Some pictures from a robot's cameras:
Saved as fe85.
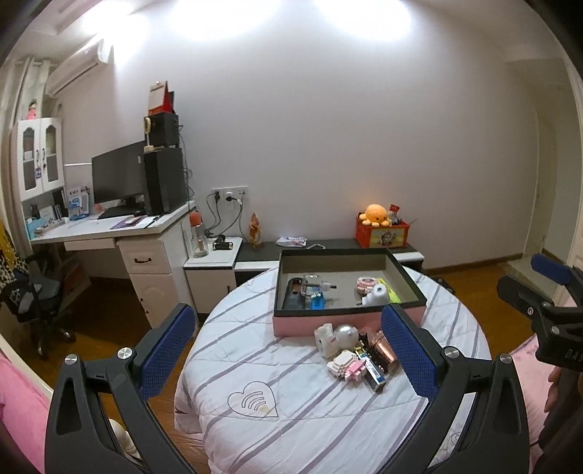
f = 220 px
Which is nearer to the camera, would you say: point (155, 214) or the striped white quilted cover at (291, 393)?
striped white quilted cover at (291, 393)
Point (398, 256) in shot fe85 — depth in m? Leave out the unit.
1.247
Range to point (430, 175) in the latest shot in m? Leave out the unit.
1.384
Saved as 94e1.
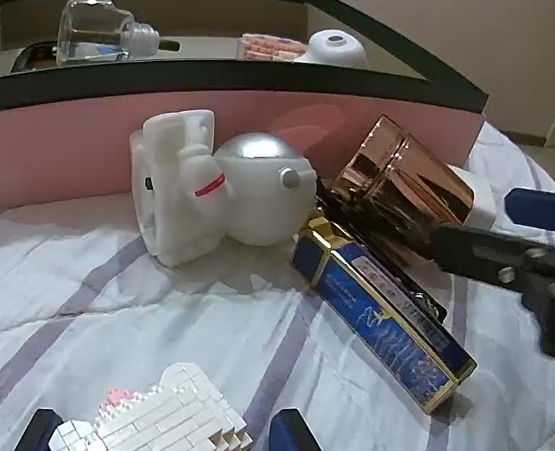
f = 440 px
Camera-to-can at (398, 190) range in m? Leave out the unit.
0.163
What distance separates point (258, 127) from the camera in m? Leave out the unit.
0.185
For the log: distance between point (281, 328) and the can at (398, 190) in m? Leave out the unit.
0.068
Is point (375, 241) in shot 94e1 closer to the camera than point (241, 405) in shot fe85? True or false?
true
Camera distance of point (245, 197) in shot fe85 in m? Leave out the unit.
1.411
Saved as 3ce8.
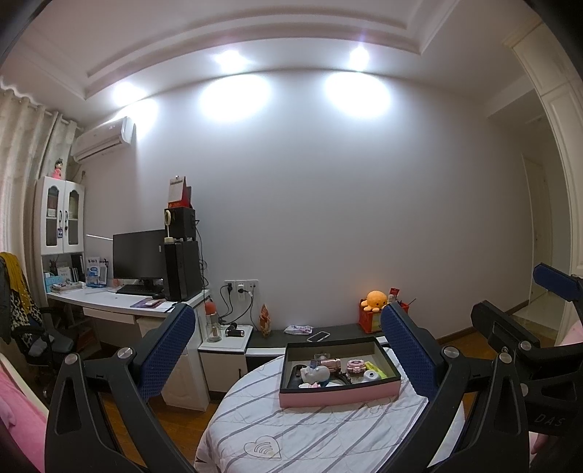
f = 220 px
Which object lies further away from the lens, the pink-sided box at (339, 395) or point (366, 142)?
point (366, 142)
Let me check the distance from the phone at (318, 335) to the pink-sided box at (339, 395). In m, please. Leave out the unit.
1.056
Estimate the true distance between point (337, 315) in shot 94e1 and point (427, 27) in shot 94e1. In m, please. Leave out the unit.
1.914
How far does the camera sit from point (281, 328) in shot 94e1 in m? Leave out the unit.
0.143
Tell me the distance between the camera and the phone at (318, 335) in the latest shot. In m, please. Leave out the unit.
1.393
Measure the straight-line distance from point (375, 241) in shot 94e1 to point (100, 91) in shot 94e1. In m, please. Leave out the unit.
0.117
